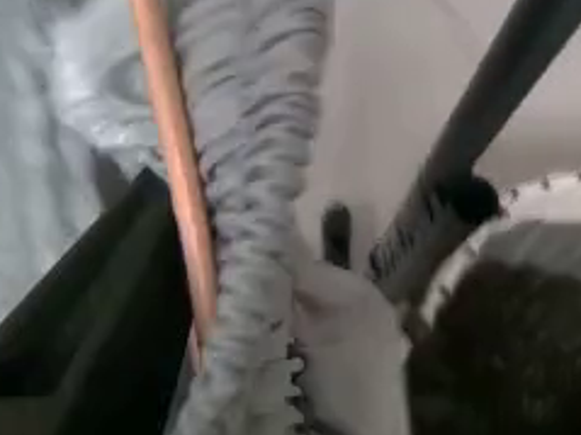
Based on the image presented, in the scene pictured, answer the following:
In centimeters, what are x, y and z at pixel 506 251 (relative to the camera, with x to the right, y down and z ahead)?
(26.6, 4.2, 93.8)

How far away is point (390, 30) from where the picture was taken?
122.1 centimetres

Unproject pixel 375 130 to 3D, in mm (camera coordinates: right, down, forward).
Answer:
(131, -133, 1183)

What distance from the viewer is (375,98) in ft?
3.918

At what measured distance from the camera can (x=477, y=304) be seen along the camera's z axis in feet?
3.437

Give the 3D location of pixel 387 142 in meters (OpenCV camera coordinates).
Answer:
(0.149, -0.115, 1.179)

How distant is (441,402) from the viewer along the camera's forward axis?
1026mm

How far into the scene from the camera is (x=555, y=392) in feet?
3.390

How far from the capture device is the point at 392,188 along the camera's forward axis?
1.160m

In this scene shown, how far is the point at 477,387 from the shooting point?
41.30 inches

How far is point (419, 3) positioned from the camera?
1231mm

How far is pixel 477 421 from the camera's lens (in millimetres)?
1034
